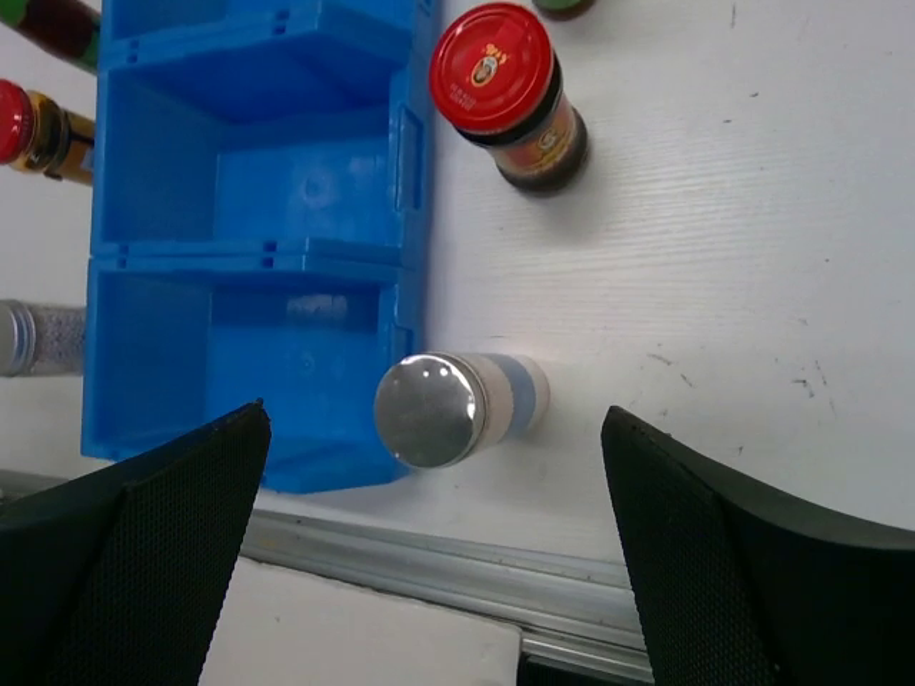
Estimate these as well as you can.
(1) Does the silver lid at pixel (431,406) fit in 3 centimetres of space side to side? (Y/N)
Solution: N.
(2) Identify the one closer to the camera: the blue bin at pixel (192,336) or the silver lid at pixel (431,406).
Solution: Should be the silver lid.
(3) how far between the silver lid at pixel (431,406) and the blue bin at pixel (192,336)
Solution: Looks like 32.2 centimetres.
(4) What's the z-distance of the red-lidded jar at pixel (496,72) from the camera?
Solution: 28.1 centimetres.
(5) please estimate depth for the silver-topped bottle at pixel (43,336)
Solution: That's 41.4 centimetres.
